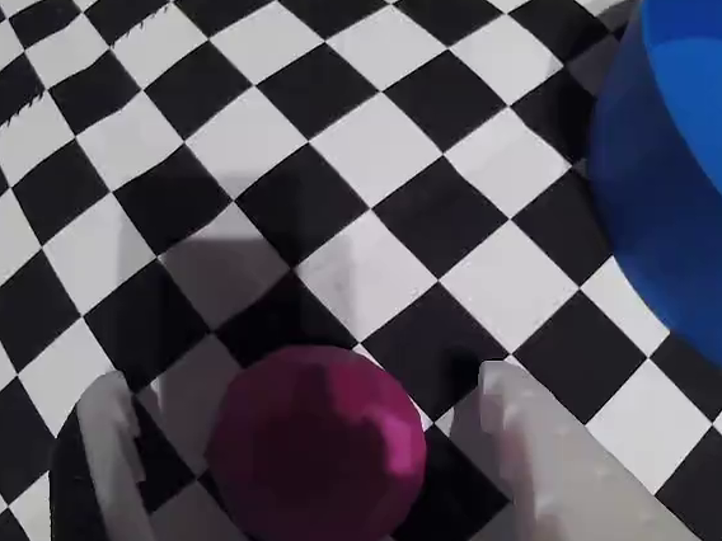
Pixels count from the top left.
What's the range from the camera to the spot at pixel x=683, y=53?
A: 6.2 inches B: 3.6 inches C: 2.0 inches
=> A
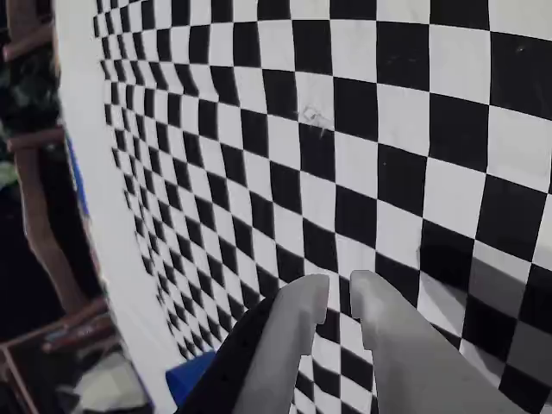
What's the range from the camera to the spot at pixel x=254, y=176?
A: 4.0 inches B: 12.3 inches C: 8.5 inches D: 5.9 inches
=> C
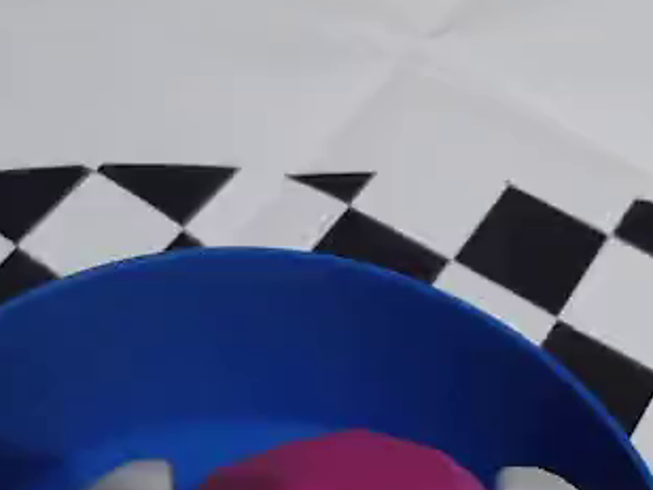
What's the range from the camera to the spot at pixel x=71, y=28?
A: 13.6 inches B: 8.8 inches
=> B
